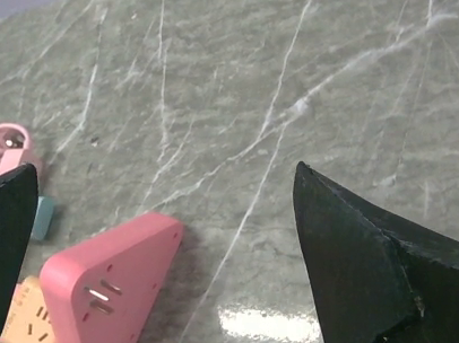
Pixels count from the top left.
What distance lies between the long pale pink power strip and the tips of the gripper in m? Number only.
0.178
left or right of the gripper, the plug at x=27, y=335?
left
Along the gripper's pointing direction, how far is the fingertip plane from the plug at x=27, y=335 in m? Number only.
0.008
